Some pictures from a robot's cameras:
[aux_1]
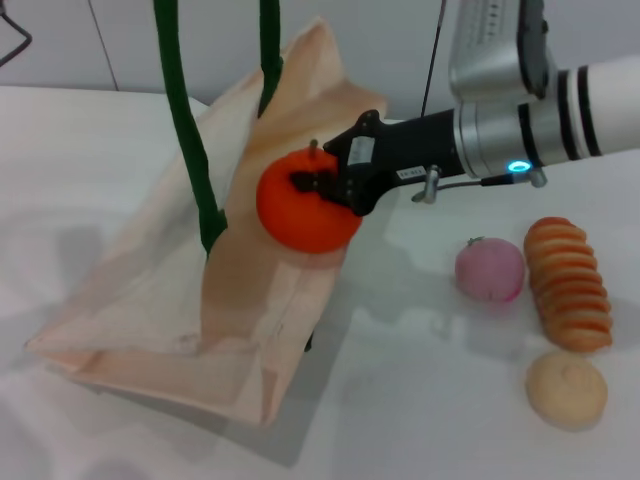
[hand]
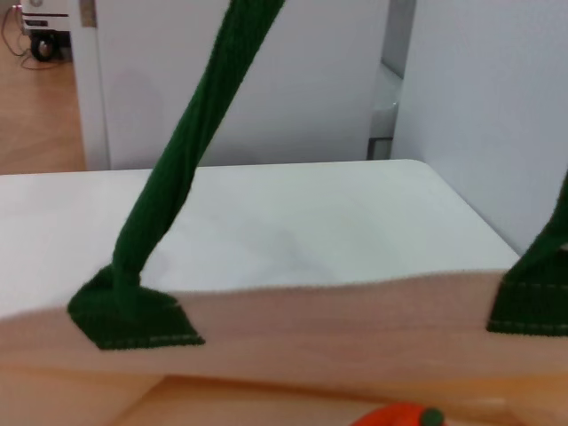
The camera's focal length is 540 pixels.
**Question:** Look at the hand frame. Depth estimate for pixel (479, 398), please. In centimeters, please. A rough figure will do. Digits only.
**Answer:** 38

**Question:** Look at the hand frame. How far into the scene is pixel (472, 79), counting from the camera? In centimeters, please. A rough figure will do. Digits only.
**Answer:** 63

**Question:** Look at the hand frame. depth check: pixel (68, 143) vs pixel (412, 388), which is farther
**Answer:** pixel (68, 143)

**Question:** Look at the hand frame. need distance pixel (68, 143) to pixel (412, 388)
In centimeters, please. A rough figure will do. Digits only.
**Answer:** 245

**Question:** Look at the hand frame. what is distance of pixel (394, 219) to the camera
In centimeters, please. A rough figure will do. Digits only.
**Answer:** 61

